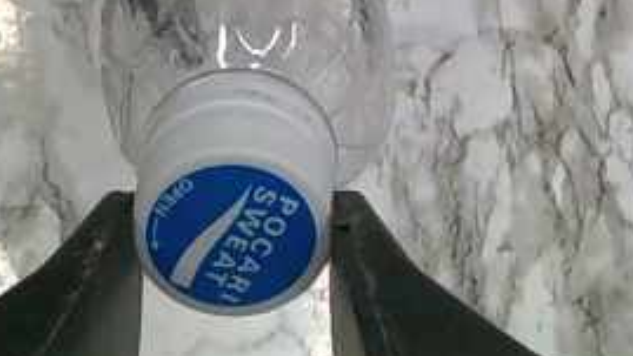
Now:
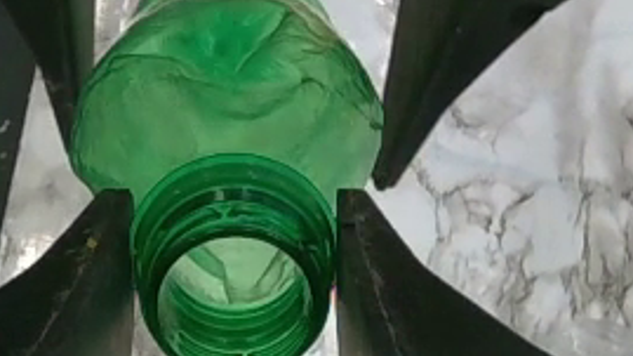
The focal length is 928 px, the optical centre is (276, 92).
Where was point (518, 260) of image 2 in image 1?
[449, 121]
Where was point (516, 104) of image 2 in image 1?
out of view
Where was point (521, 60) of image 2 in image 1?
out of view
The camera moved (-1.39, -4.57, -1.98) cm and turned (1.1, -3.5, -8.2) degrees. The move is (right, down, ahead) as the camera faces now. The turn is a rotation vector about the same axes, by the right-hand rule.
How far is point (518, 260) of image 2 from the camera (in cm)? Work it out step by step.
In image 1: (449, 121)
Lens distortion: small
Without the rotation = (449, 121) rotated by (-1.1, 3.5, 8.2) degrees = (501, 168)
Disparity in y = 168 - 260 = -92 px
Pixels from centre = 168 - 92 = 76 px
Depth = (focal length × move down - pixels from centre × move ahead) / disparity = (928 × (-4.57) - 76 × (-1.98)) / (-92) = (-4240.96 - (-150.48)) / (-92) = -4090.48 / (-92) = 44.5 cm
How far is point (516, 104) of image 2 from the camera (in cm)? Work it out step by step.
In image 1: out of view, so can't triangulate
Depth by eye ≈ 44.5 cm
